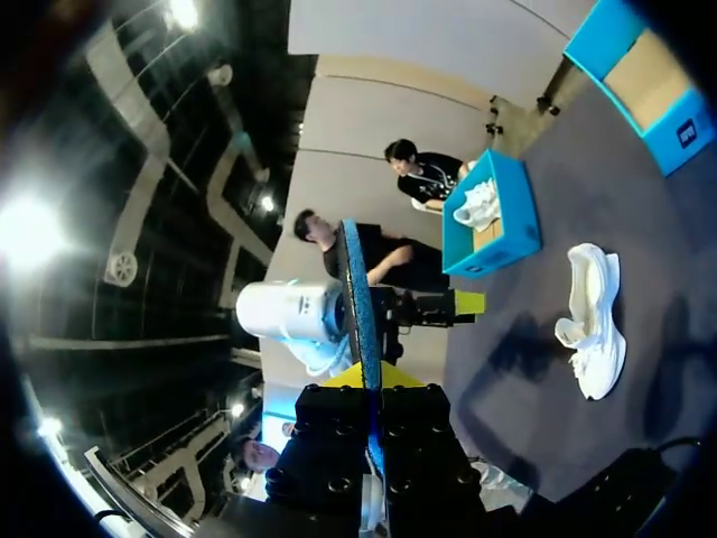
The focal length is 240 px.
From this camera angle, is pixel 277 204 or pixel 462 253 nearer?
pixel 462 253

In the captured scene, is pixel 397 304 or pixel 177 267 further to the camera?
pixel 177 267

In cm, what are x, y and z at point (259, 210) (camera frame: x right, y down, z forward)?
(-257.8, -147.6, 473.1)

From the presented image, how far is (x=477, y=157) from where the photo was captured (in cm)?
204.9

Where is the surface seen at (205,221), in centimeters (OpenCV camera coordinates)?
(-320.6, -103.6, 358.1)

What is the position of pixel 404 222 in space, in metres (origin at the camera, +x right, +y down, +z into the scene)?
(0.283, -0.485, 2.103)

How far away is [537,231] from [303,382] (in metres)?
2.008

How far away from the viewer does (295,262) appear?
1.871 m

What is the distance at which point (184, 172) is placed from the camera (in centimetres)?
269.1

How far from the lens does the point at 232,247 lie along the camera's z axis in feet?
14.700

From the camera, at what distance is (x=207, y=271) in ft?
12.791

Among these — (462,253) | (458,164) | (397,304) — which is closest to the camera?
(397,304)

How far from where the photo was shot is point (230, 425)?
4389 millimetres

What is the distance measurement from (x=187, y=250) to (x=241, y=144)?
2277 mm

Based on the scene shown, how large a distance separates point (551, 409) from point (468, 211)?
706 mm

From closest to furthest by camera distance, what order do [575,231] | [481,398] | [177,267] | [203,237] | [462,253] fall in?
[575,231]
[481,398]
[462,253]
[177,267]
[203,237]

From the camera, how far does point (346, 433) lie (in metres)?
0.069

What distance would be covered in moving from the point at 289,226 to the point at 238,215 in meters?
3.305

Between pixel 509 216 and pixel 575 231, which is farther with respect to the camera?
pixel 509 216

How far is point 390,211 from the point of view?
2.081m

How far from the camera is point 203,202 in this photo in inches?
132.77

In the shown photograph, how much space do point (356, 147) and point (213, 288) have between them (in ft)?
13.429

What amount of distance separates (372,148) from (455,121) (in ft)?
2.978
